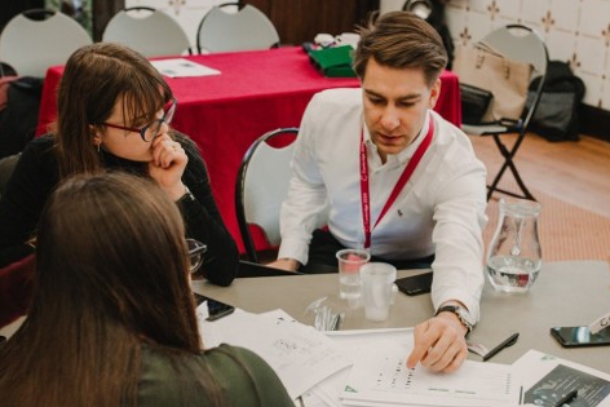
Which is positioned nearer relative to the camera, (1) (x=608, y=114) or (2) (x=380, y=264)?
(2) (x=380, y=264)

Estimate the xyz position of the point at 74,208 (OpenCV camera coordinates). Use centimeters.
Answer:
(-27, 1, 111)

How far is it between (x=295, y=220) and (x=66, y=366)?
144 cm

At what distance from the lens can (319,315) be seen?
1.82 m

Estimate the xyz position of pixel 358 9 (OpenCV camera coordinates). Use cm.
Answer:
(41, -147, 696)

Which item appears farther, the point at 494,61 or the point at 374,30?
the point at 494,61

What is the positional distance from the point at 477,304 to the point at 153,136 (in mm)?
824

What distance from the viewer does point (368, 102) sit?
2332mm

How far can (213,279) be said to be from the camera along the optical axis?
1.99m

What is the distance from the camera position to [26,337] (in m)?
1.13

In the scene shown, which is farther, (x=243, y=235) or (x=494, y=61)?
(x=494, y=61)

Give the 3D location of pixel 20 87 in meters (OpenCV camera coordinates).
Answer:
(-1.16, -0.47, 3.89)

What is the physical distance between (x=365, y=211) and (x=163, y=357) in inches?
52.2

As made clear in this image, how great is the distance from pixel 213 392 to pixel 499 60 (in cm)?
370

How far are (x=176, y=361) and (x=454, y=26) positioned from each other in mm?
5821

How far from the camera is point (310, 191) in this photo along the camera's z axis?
2.56m

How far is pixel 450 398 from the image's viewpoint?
1.54 m

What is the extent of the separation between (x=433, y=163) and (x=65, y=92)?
0.89 meters

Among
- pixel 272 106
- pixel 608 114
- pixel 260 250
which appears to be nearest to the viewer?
pixel 260 250

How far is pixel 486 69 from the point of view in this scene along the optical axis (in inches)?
180

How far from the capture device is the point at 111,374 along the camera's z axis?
1.08 meters

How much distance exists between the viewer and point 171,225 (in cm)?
114

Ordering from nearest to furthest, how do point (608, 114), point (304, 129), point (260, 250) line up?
1. point (304, 129)
2. point (260, 250)
3. point (608, 114)
